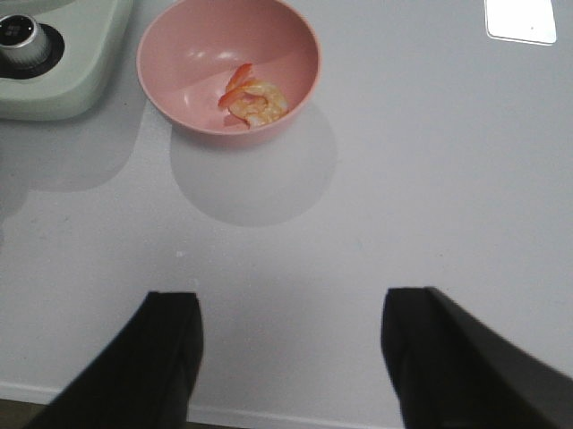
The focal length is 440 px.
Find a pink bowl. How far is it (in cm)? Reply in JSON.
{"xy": [195, 44], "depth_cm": 35.9}
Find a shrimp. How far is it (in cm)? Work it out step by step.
Pixel: (255, 100)
Edges: (243, 119), (267, 82)
Span in pixels = sqrt((267 - 243)^2 + (119 - 82)^2) = 44 px
Real span ≈ 3.6 cm
Distance = focal length * real span / span in pixels = 440 * 3.6 / 44 = 36.0 cm
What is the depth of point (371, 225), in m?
0.340
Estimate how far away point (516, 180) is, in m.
0.360
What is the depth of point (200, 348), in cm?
10.9
